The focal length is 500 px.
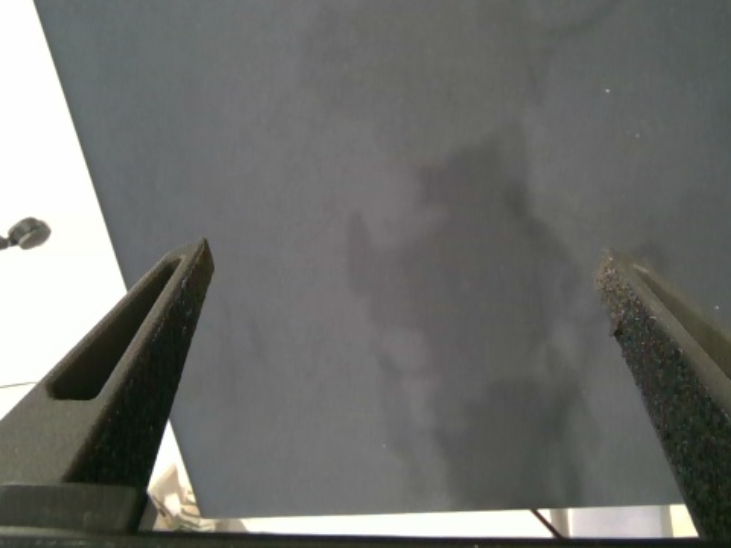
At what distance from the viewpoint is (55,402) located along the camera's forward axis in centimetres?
7.3

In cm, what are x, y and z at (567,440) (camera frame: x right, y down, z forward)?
(12.7, 10.5, 31.1)

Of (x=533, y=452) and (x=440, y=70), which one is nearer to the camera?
(x=440, y=70)

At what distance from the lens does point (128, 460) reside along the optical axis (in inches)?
3.11

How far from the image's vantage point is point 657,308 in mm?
100

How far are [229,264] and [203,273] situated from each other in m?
0.217

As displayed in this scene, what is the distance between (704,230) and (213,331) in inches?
12.02

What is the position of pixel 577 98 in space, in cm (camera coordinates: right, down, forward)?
(11.3, -9.4, 26.2)

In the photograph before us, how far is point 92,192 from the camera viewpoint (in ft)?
1.104

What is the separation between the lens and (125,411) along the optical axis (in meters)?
0.078

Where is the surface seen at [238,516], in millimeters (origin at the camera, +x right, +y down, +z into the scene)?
(-98, 188, 381)

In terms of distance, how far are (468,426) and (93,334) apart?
0.909 ft

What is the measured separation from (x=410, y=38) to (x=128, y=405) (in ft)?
0.828

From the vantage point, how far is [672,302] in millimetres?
102

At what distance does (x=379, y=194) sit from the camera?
0.973ft

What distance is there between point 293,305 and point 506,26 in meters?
0.206

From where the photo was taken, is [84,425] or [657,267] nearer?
[84,425]

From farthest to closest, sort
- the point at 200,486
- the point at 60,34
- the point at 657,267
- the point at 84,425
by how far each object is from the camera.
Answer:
the point at 200,486
the point at 60,34
the point at 657,267
the point at 84,425

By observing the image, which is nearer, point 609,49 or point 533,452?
point 609,49

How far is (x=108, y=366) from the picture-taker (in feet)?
0.281

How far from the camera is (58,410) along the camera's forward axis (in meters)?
0.072

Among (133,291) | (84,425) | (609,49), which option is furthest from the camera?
(609,49)
